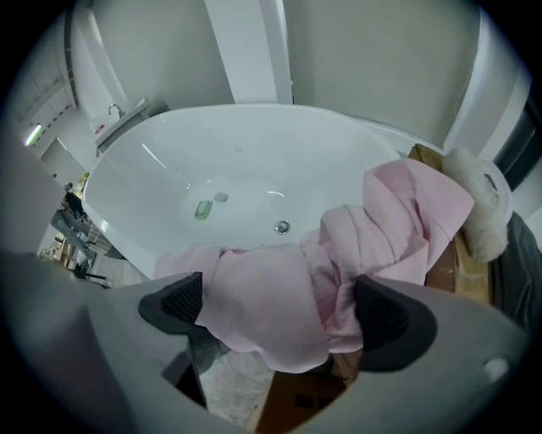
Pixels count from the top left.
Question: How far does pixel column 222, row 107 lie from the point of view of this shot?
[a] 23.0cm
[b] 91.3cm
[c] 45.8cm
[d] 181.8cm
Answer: [c] 45.8cm

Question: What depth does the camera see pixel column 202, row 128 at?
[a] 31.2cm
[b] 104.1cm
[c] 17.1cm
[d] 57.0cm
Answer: [d] 57.0cm

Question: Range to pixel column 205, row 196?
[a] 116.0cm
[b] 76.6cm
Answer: [b] 76.6cm

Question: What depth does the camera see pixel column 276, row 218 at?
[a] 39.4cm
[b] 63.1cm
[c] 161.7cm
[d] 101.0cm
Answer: [b] 63.1cm

